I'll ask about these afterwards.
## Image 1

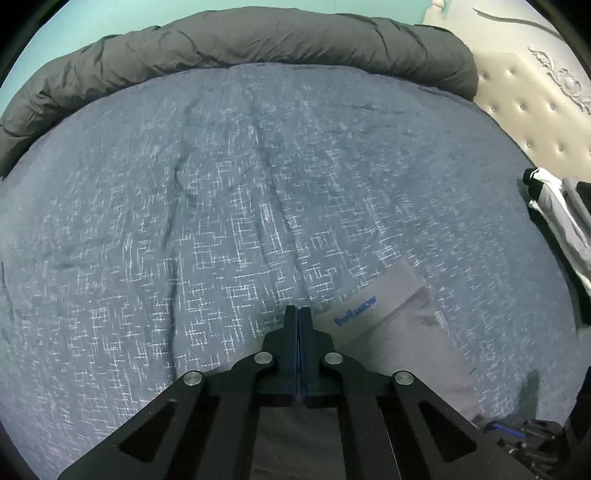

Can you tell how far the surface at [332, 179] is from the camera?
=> It's 23.8 cm away.
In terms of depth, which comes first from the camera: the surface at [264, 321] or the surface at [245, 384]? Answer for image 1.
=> That's the surface at [245, 384].
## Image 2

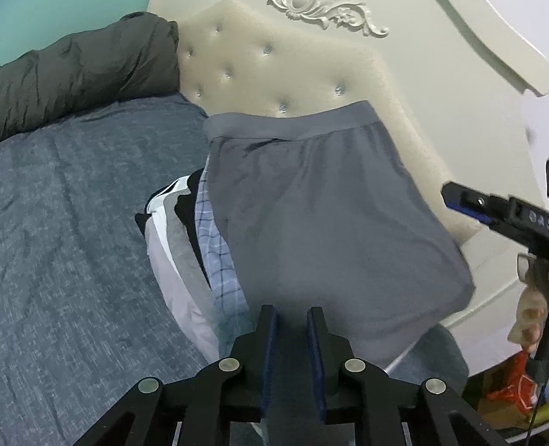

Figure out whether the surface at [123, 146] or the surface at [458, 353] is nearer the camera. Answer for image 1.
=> The surface at [458, 353] sits closer.
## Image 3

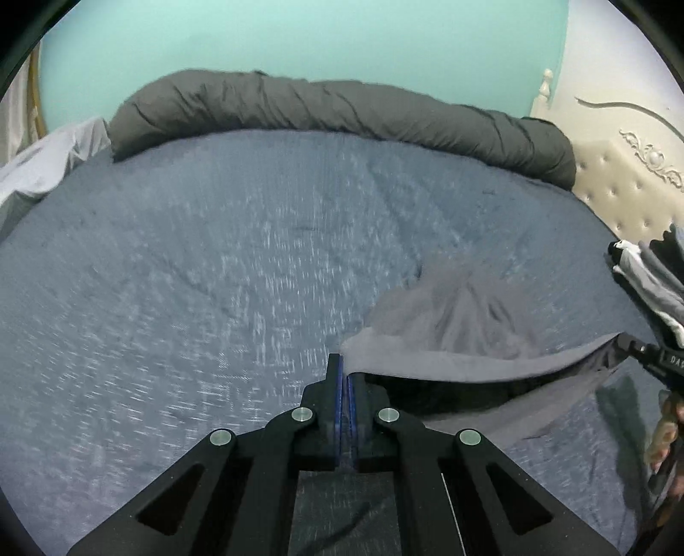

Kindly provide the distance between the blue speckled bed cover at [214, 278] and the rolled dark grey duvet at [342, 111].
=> They're about 65.4 cm apart.
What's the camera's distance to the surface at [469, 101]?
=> The camera is 86.8 cm from the surface at [469, 101].
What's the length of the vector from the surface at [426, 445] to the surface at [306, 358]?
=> Best guess: 16.2 cm.
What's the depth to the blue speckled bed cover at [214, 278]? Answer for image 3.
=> 25.4 cm from the camera.
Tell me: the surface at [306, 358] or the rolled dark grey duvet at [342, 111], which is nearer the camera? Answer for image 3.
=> It looks like the surface at [306, 358] is nearer.
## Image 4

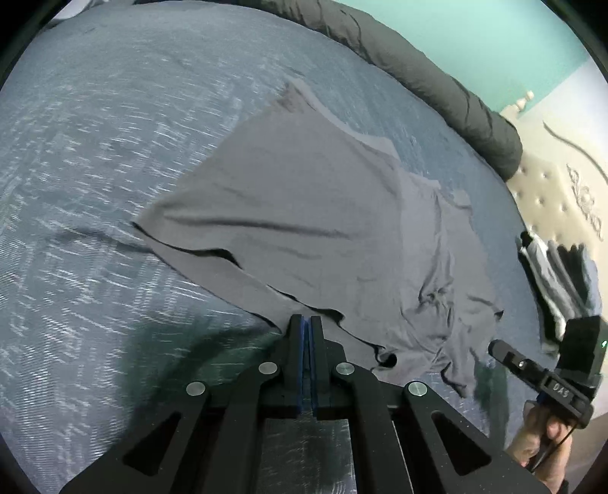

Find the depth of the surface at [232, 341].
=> Maybe 11.0 cm.
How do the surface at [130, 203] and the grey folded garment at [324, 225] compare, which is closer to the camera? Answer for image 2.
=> The grey folded garment at [324, 225] is in front.
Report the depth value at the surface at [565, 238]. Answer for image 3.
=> 48.6 cm from the camera.
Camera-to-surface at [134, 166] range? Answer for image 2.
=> Estimated at 49.6 cm.
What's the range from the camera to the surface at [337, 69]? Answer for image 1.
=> It's roughly 45.1 cm from the lens.
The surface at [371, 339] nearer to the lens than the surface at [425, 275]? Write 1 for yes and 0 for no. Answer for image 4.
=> 1
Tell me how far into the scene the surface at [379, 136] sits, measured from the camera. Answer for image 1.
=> 30.5 cm, roughly.
